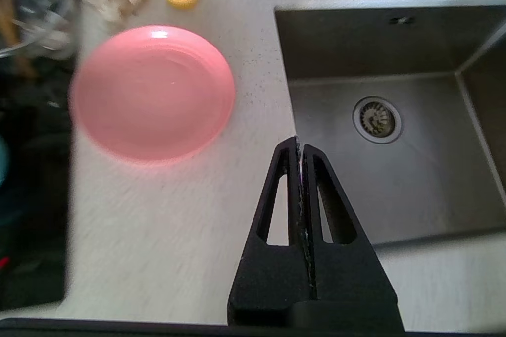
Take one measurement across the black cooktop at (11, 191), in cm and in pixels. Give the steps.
True size ≈ 28.2 cm
Endpoints: (11, 75), (11, 308)
Apparent size = 308 - 75 = 233 px
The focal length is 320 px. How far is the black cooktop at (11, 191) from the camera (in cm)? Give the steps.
Distance from the camera = focal length * true size / apparent size = 320 * 28.2 / 233 = 38.7 cm
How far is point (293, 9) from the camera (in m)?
0.537
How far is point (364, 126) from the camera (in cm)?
72.0
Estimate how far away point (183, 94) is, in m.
0.439
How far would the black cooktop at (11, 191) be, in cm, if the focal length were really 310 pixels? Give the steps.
Distance from the camera = focal length * true size / apparent size = 310 * 28.2 / 233 = 37.5 cm
